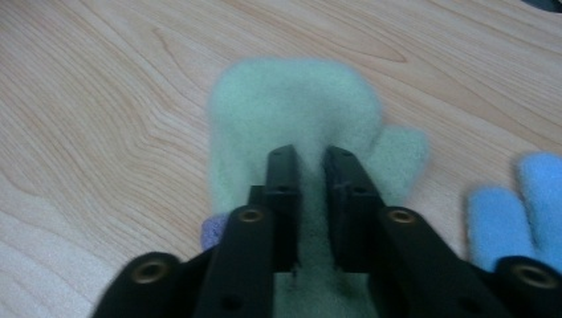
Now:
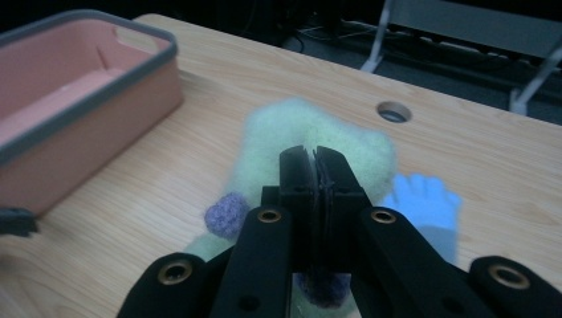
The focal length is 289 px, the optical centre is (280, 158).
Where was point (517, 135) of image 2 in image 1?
out of view
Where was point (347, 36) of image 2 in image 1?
out of view
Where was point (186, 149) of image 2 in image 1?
[47, 35]
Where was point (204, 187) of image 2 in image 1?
[51, 132]
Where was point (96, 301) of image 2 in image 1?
out of view
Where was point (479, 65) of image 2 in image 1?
out of view
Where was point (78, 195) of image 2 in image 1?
out of view
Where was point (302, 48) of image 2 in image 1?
out of view
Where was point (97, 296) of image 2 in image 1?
out of view
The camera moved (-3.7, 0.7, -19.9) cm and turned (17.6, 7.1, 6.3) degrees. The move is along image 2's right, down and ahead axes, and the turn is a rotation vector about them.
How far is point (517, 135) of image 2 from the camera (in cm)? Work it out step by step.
Same point in image 1: out of view, so can't triangulate
Depth ≈ 38.5 cm
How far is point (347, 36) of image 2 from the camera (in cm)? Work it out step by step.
Same point in image 1: out of view, so can't triangulate
Depth ≈ 194.4 cm
